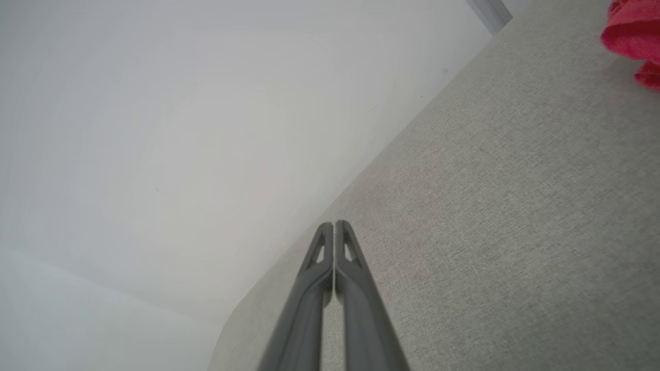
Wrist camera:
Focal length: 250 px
Checking: how far is pixel (542, 232) from my camera right now?
(A) 6 inches
(B) 2 inches
(C) 3 inches
(D) 12 inches
(A)
Looking at this photo, what's the depth of pixel (77, 168)?
(A) 21 inches
(B) 144 inches
(C) 40 inches
(D) 76 inches
(A)
How far would I have to move to get from pixel (176, 99) to pixel (471, 337) in a straight line?
(A) 56 inches
(B) 14 inches
(C) 23 inches
(D) 36 inches
(C)
Does pixel (235, 340) fall at a range of less than 50 inches from the camera?
(A) No
(B) Yes
(B)
Tell me the distance from the camera to pixel (471, 337).
(A) 10 inches
(B) 4 inches
(C) 6 inches
(C)
From this vantage point, how far off is pixel (221, 38)?
(A) 12 inches
(B) 8 inches
(C) 26 inches
(D) 17 inches
(D)
Find the distance between pixel (176, 99) and the camera.
(A) 10 inches
(B) 36 inches
(C) 19 inches
(D) 68 inches
(C)
